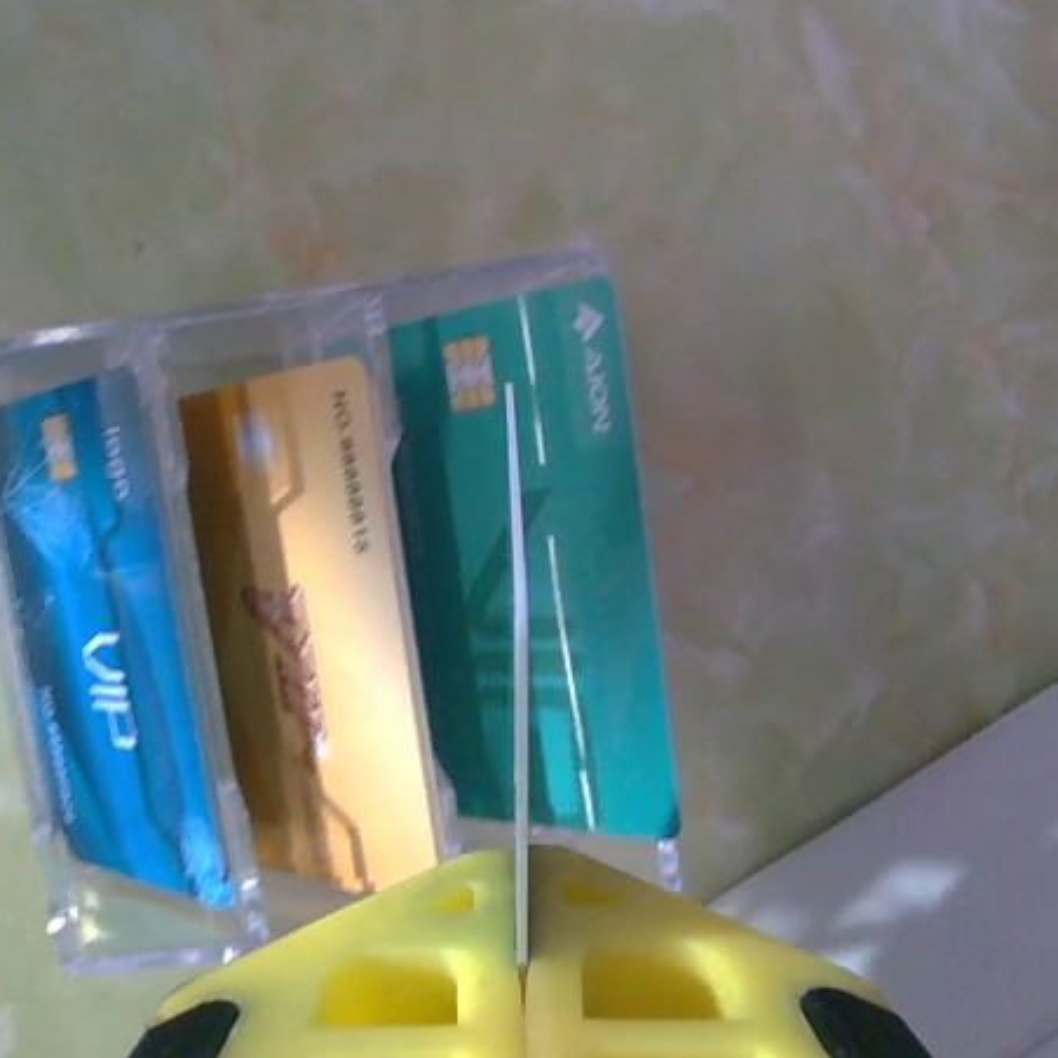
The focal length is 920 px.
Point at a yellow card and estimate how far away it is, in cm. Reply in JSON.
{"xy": [289, 482], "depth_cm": 14.8}
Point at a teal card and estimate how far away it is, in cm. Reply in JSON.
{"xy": [554, 341], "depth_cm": 13.5}
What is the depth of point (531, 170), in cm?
19.4
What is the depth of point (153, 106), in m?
0.182
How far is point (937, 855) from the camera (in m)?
0.185
